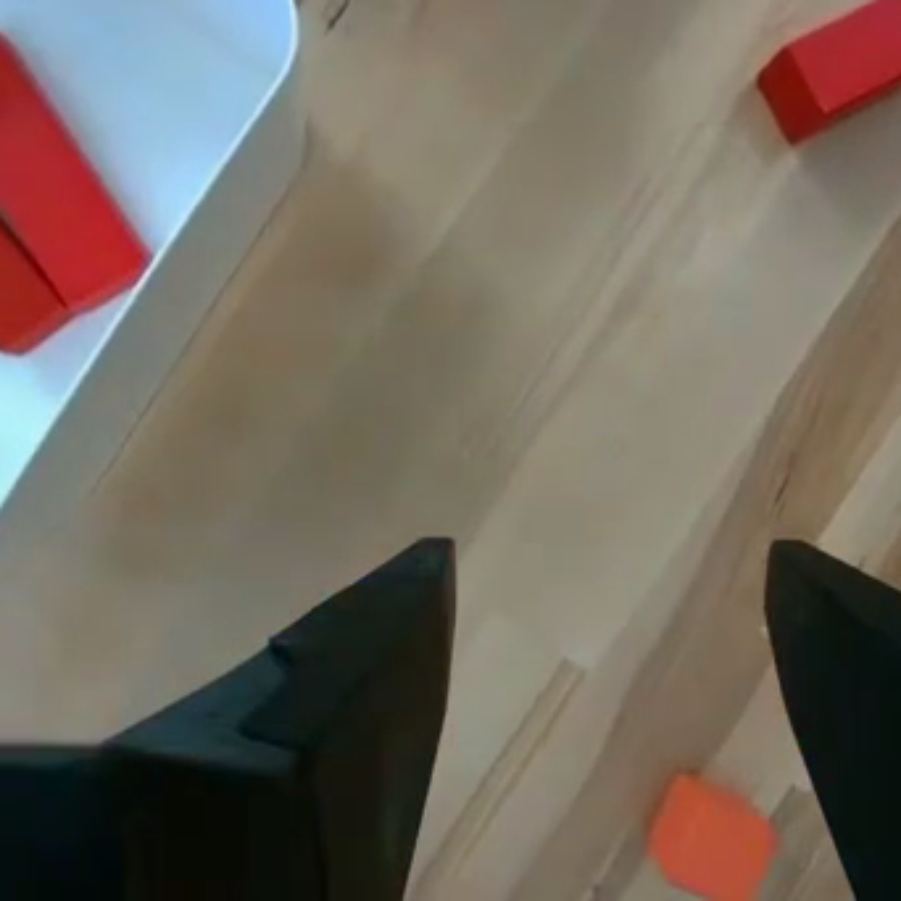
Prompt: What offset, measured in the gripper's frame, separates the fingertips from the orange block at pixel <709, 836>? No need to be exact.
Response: 44mm to the right, 171mm down, 129mm forward.

